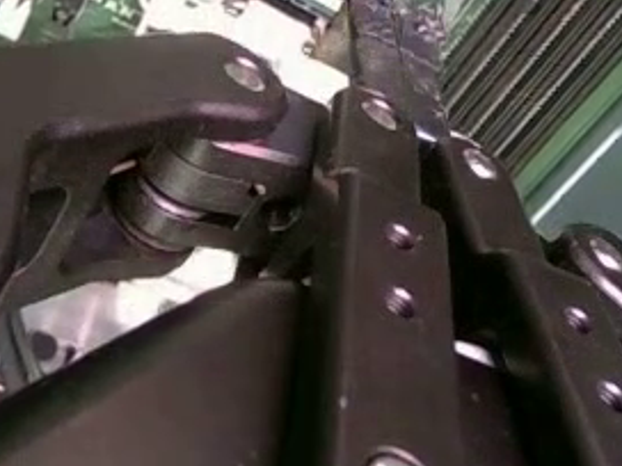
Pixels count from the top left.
camera to pixel (220, 99) distance pls
Use mm. A rough figure will do. Return JSON. -> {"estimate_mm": 105}
need distance pixel (133, 435) to pixel (520, 44)
Use mm. A rough figure will do. Return JSON. -> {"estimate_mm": 181}
How far from the camera would you say pixel (133, 435) is in mm? A rough figure will do. Return JSON. -> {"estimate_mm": 67}
Distance from pixel (94, 7) to pixel (158, 336) in mm? A rough figure will do. Return JSON. -> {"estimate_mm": 168}
Which has the larger distance to the camera, pixel (261, 165) or pixel (520, 44)? Return JSON. -> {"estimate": "pixel (520, 44)"}
